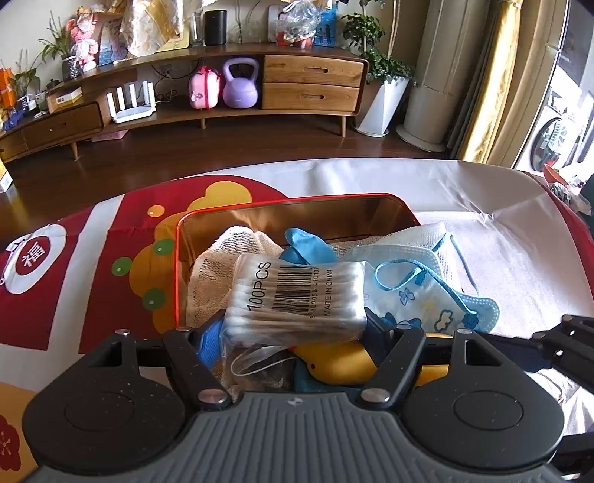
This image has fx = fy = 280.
(1) Looking at this photo, what's the depth of the surface at <144, 356>? Measure in cm. Reply in plain English.
Solution: I'd say 8.3cm.
(2) I want to know how far the red tin at <178, 260> is from the camera. Measure in cm. Reply in plain English.
Solution: I'd estimate 16.2cm.
(3) Depth estimate for the surface at <214, 279>, please. Measure in cm. Reply in plain English.
Solution: It's 19.6cm away.
(4) the depth at the surface at <343, 323>? Measure in cm. Reply in plain English.
Solution: The camera is 12.4cm from the surface at <343, 323>.
(5) How far does the camera sit from the surface at <274, 191>? Measure in cm. Reply in plain English.
Solution: I'd estimate 31.0cm.
(6) How far into the scene is the surface at <77, 181>, counting from the camera? Measure in cm. Reply in plain English.
Solution: It's about 107.2cm away.
(7) Depth-wise, how much farther is the surface at <445, 188> than the surface at <325, 321>? Measure in cm. Reply in plain English.
Solution: 23.0cm, approximately.
